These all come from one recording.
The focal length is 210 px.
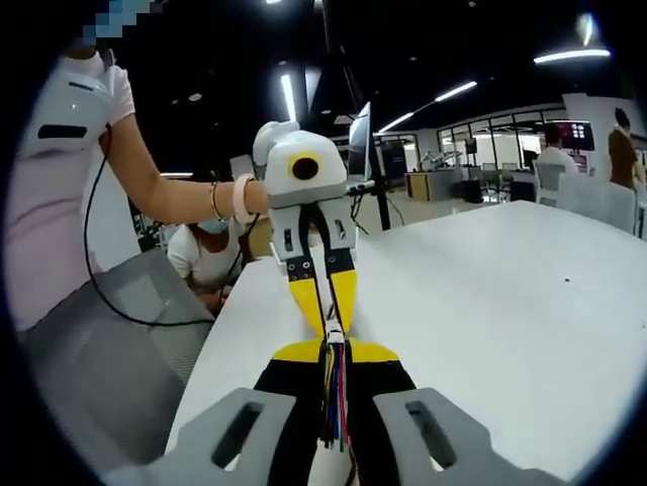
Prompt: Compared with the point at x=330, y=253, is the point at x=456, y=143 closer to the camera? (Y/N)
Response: N.

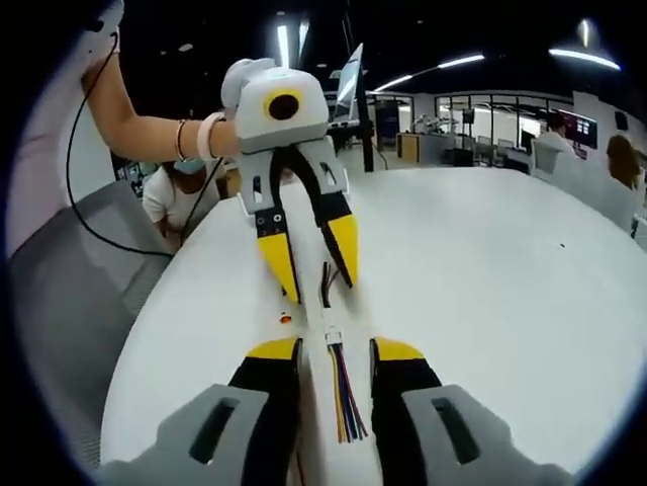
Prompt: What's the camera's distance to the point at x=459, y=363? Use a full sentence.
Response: The depth of the point at x=459, y=363 is 0.11 m.

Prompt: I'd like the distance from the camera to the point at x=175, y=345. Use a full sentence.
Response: From where the picture was taken, the point at x=175, y=345 is about 0.14 m away.

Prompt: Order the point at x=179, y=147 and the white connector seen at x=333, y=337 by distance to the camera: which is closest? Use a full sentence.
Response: From the camera's viewpoint, the closer of the point at x=179, y=147 and the white connector seen at x=333, y=337 is the white connector seen at x=333, y=337.

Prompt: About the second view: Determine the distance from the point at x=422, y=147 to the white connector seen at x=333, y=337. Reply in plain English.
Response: Straight-line distance, the point at x=422, y=147 to the white connector seen at x=333, y=337: 5.07 m.

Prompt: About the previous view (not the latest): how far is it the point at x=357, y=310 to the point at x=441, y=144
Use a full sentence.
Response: The straight-line distance between the point at x=357, y=310 and the point at x=441, y=144 is 6.81 m.

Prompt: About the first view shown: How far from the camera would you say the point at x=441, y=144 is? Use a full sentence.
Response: The camera sees the point at x=441, y=144 at a depth of 5.32 m.

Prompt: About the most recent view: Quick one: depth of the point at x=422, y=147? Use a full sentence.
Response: The point at x=422, y=147 is at a depth of 4.15 m.

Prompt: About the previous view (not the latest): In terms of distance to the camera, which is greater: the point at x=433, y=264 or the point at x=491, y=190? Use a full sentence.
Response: Given the point at x=433, y=264 and the point at x=491, y=190, the farther one from the lens is the point at x=491, y=190.

